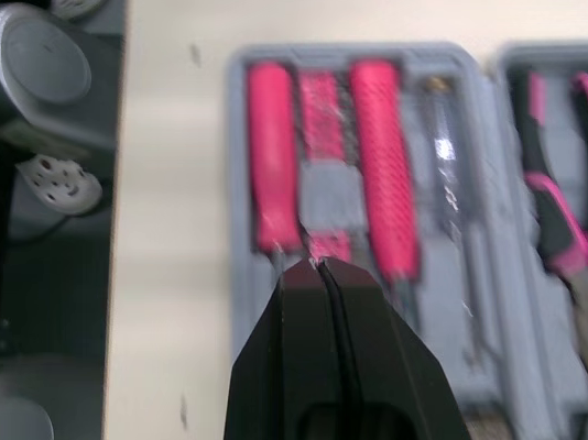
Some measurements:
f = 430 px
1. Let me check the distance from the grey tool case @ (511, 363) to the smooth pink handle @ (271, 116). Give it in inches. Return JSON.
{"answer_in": 5.8}
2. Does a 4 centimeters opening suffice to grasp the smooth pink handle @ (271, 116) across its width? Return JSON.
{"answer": true}
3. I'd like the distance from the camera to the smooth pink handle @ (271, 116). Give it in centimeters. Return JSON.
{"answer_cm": 19.3}
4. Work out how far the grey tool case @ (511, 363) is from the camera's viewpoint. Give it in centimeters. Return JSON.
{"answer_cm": 17.8}
